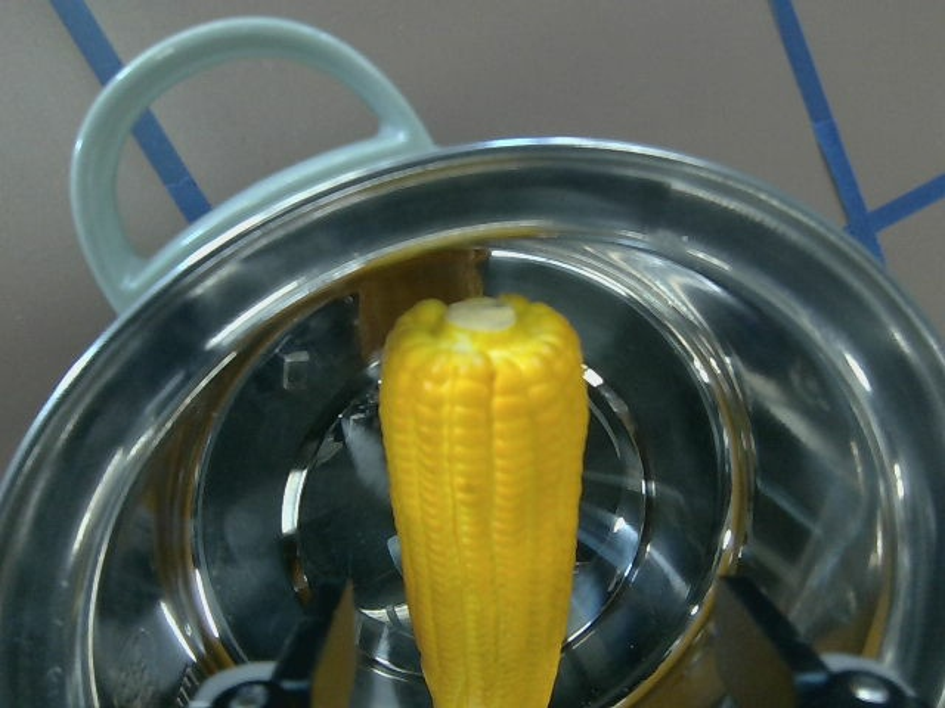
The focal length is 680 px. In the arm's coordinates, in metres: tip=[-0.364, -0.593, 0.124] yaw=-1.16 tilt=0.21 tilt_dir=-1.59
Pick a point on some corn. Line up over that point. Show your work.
Corn: pixel (483, 394)
Where the gripper would land: (512, 566)
Gap right in the picture ≈ -0.008 m
Gap up in the picture ≈ 0.048 m
Picture right, in the arm's axes = (cos(yaw), sin(yaw)) = (cos(-1.16), sin(-1.16)) = (0.399, -0.917)
Picture up, in the arm's axes = (-sin(yaw), cos(yaw)) = (0.917, 0.399)
Move = gap right × picture right + gap up × picture up = -0.008 × (0.399, -0.917) + 0.048 × (0.917, 0.399) = (0.041, 0.026) m
Goal = tip + move = (-0.364, -0.593) + (0.041, 0.026) = (-0.323, -0.567) m
Length of the move = √(0.041² + 0.026²) = 0.049 m
Lined up before moving (within 0.02 m)? 0.049 ≥ 0.02, so no
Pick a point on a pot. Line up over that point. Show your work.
Pot: pixel (198, 475)
Where the gripper would land: (512, 566)
Gap right in the picture ≈ -0.087 m
Gap up in the picture ≈ 0.012 m
Picture right, in the arm's axes = (cos(yaw), sin(yaw)) = (cos(-1.16), sin(-1.16)) = (0.399, -0.917)
Picture up, in the arm's axes = (-sin(yaw), cos(yaw)) = (0.917, 0.399)
Move = gap right × picture right + gap up × picture up = -0.087 × (0.399, -0.917) + 0.012 × (0.917, 0.399) = (-0.024, 0.085) m
Goal = tip + move = (-0.364, -0.593) + (-0.024, 0.085) = (-0.388, -0.508) m
Length of the move = √((-0.024)² + 0.085²) = 0.088 m
Lined up before moving (within 0.02 m)? 0.088 ≥ 0.02, so no
